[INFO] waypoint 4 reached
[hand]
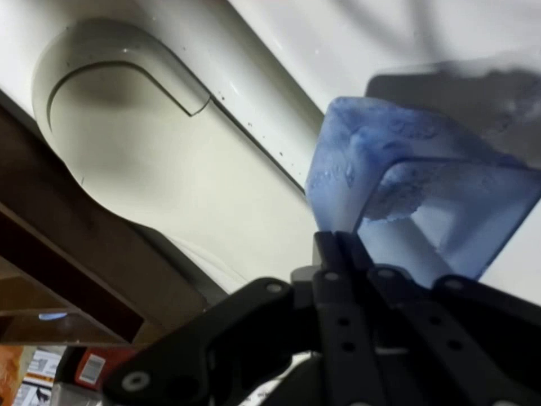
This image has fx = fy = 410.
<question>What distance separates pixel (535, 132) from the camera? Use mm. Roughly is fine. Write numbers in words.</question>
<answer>Two hundred seven millimetres</answer>
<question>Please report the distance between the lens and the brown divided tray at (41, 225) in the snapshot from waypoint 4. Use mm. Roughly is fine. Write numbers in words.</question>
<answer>Two hundred seventy-five millimetres</answer>
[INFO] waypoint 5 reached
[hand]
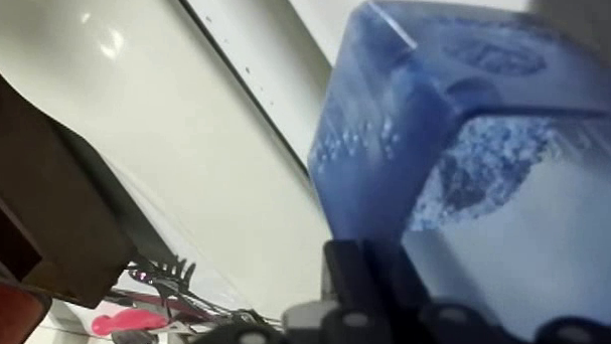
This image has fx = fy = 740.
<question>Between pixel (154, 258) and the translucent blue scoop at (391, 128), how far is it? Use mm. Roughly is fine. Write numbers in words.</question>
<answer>Three hundred seventy millimetres</answer>
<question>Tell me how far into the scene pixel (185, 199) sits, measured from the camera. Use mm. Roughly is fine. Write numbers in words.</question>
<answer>Three hundred ninety-six millimetres</answer>
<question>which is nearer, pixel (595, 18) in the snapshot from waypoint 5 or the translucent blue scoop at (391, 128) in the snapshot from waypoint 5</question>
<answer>The translucent blue scoop at (391, 128) in the snapshot from waypoint 5</answer>
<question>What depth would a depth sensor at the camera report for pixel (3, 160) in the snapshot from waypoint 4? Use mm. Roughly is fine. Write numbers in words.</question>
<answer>Two hundred sixty millimetres</answer>
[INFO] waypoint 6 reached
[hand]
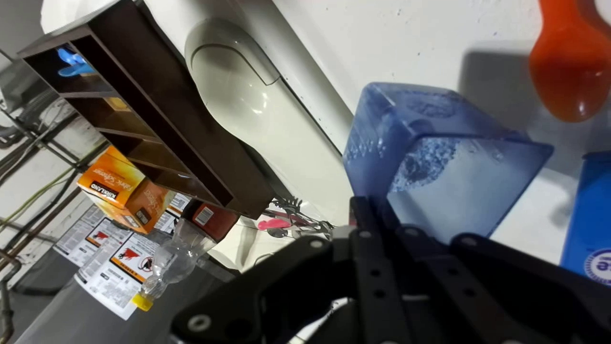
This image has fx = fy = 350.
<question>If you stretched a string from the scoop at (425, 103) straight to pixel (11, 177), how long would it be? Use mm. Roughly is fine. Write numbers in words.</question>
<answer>Two thousand one hundred forty-seven millimetres</answer>
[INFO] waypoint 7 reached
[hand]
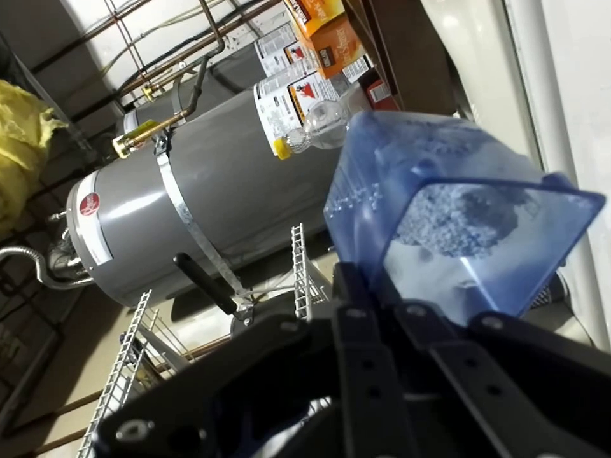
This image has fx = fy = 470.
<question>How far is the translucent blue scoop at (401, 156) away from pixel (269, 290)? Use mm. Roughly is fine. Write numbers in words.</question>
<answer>One thousand one hundred seventy-two millimetres</answer>
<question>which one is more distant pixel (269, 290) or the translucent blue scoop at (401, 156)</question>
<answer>Pixel (269, 290)</answer>
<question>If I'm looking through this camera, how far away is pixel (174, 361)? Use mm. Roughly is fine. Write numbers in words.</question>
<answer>Nine hundred ninety-three millimetres</answer>
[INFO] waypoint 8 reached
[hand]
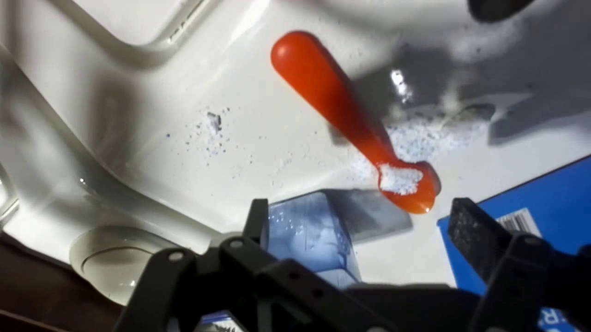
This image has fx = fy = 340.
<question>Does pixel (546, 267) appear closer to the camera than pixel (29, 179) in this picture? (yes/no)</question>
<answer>Yes</answer>
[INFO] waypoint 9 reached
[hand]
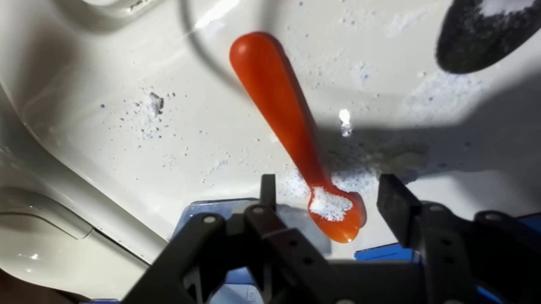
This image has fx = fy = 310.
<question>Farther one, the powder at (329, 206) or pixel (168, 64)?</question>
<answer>The powder at (329, 206)</answer>
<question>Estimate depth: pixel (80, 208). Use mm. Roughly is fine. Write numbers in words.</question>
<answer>Two hundred forty-nine millimetres</answer>
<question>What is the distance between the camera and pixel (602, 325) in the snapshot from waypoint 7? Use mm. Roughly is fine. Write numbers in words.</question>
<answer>Four hundred ten millimetres</answer>
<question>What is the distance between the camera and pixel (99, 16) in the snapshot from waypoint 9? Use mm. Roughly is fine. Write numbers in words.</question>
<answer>One hundred fifty millimetres</answer>
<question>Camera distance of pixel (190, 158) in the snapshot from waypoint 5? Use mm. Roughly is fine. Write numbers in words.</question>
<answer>Three hundred sixty-one millimetres</answer>
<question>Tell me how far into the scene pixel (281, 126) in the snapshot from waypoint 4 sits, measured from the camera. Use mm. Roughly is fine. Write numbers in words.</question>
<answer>Two hundred thirty-four millimetres</answer>
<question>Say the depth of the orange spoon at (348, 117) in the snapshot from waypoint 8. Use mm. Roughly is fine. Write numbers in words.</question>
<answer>One hundred ninety-three millimetres</answer>
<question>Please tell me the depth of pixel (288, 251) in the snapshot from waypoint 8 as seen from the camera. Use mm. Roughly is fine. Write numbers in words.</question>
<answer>Two hundred twenty-two millimetres</answer>
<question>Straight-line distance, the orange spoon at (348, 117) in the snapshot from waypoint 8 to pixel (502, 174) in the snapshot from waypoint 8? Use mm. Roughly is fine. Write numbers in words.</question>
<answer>One hundred twenty-five millimetres</answer>
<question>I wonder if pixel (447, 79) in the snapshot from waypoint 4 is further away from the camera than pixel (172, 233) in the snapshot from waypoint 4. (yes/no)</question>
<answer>No</answer>
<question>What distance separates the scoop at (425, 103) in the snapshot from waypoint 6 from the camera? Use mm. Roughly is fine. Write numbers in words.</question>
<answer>One hundred fifty-three millimetres</answer>
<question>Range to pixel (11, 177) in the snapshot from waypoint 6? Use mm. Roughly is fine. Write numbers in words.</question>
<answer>One thousand seven hundred millimetres</answer>
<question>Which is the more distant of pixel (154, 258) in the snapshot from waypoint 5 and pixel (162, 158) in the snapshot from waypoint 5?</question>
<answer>Pixel (154, 258) in the snapshot from waypoint 5</answer>
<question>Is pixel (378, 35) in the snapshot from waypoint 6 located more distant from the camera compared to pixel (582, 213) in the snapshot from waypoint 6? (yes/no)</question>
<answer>Yes</answer>
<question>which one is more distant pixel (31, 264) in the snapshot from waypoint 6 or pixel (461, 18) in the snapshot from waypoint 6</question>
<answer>Pixel (31, 264) in the snapshot from waypoint 6</answer>
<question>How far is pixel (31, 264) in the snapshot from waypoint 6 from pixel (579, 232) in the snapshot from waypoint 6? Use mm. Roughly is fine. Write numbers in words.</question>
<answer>One thousand nine hundred nine millimetres</answer>
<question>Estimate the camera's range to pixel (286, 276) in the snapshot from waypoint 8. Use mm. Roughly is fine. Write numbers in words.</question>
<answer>Ninety-two millimetres</answer>
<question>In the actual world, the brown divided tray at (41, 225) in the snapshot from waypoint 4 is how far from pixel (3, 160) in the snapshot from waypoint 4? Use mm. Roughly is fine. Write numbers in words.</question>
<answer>Forty-seven millimetres</answer>
